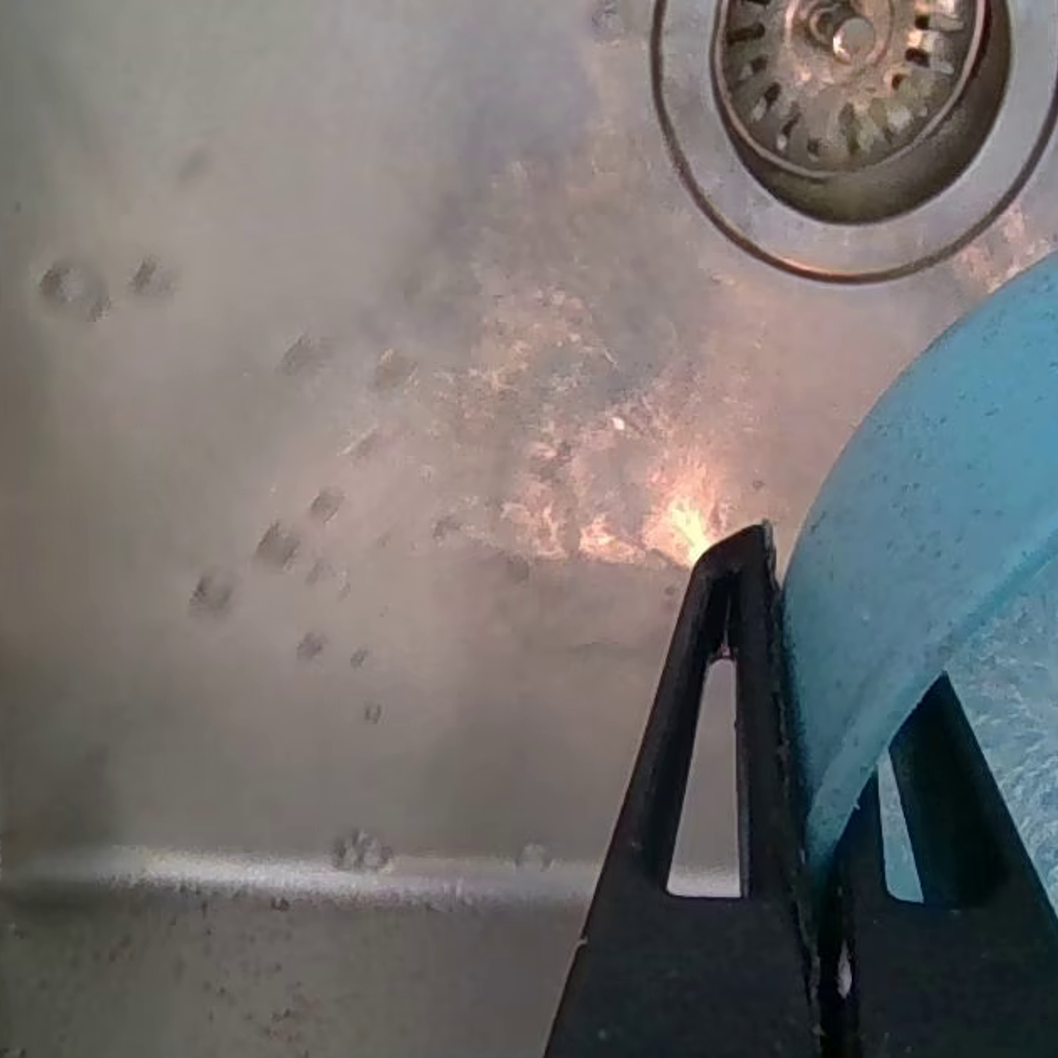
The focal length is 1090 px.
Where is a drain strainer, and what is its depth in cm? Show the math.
Position in the image: (854, 111)
Edges: (668, 140), (1043, 140)
Size in pixels = 1043 - 668 = 375 px
Actual size ≈ 11.0 cm
Distance = focal length × actual size / size in pixels = 1090 × 11.0 / 375 = 32.0 cm
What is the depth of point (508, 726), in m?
0.353
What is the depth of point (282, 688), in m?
0.336
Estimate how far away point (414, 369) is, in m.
0.310
